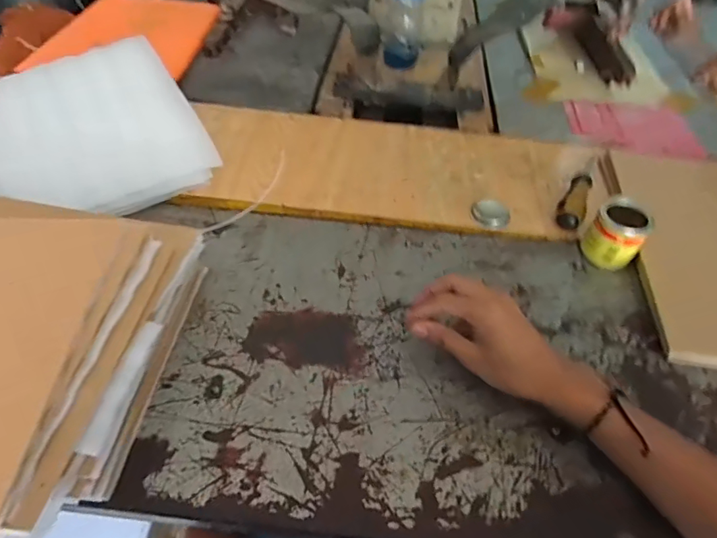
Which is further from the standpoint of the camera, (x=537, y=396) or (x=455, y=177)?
(x=455, y=177)

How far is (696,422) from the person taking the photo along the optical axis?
0.44 meters

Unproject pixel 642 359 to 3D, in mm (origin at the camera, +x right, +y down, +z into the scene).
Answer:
(281, 90, 479)

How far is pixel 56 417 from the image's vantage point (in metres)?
0.31

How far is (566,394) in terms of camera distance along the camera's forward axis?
15.12 inches

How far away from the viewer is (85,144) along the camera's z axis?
0.61 m

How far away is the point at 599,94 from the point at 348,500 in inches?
31.00

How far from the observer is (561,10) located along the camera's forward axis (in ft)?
3.25

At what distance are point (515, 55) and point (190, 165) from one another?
0.67 m

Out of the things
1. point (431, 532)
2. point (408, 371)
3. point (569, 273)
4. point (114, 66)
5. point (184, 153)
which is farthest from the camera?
point (114, 66)

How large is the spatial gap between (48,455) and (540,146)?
27.45 inches

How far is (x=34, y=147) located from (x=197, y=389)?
397 millimetres

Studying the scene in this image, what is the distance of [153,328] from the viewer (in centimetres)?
39.1

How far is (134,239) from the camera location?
39.8cm

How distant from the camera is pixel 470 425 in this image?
420 mm

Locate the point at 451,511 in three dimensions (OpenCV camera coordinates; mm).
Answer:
(72, 187, 372)

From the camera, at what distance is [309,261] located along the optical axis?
1.785ft

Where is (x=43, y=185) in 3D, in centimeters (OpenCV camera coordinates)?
(-37.4, -9.9, 57.6)

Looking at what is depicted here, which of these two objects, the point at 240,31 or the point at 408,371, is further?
the point at 240,31

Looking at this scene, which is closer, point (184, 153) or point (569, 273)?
point (569, 273)

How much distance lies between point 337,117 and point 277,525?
56.6cm

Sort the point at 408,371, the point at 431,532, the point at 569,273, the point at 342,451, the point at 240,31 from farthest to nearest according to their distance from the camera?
the point at 240,31 → the point at 569,273 → the point at 408,371 → the point at 342,451 → the point at 431,532

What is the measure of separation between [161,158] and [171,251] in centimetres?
22.9
